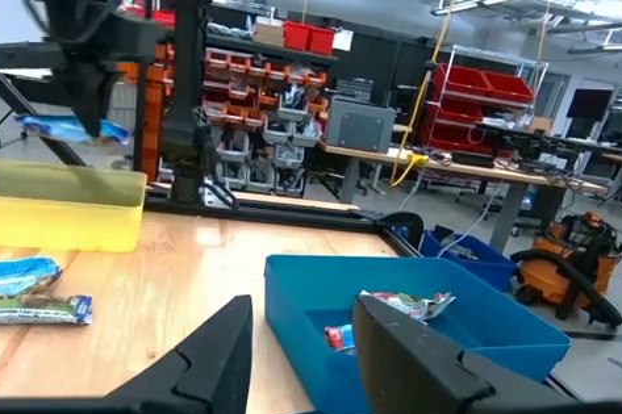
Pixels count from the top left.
Query: how much further forward from the fingertips to the blue tray at x=314, y=283
A rough figure will do.
Result: approx. 0.36 m
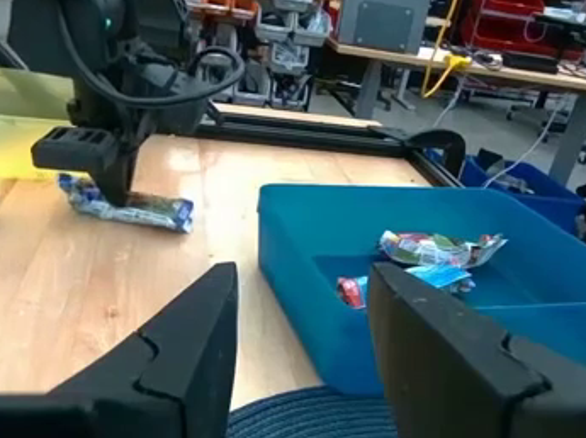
Query: how much further forward from the fingertips to the blue tray at x=556, y=291
A rough figure will do.
Result: approx. 0.31 m
